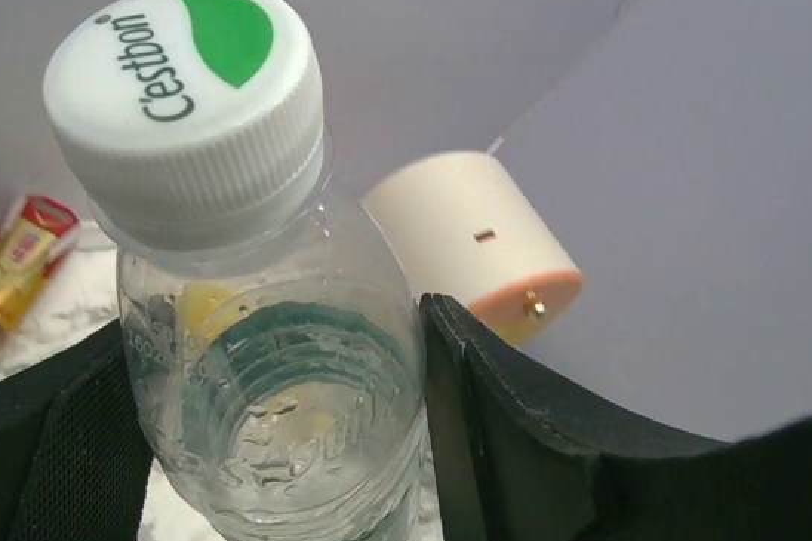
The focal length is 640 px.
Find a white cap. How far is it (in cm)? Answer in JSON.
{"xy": [184, 79], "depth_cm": 8.5}
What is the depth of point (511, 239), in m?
0.633
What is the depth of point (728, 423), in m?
0.775
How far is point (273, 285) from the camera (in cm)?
10.8
